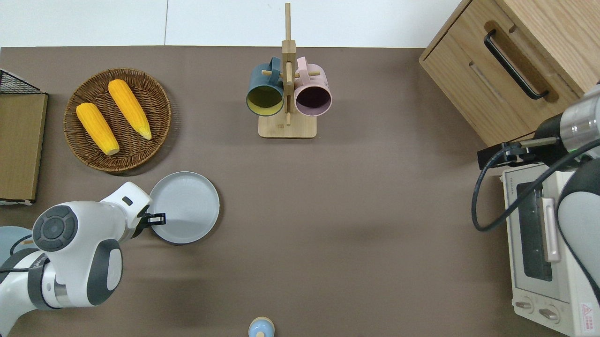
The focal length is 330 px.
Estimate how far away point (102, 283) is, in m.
0.53
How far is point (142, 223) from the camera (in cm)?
70.6
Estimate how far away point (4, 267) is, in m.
0.52
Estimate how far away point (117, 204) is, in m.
0.63
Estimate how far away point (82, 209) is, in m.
0.52
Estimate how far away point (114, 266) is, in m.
0.56
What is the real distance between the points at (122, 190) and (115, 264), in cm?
15.4
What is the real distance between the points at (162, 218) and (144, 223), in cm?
4.9
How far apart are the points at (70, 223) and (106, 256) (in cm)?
8.2
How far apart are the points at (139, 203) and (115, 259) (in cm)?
12.1
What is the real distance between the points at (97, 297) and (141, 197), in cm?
19.5
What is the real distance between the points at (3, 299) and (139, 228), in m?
0.24
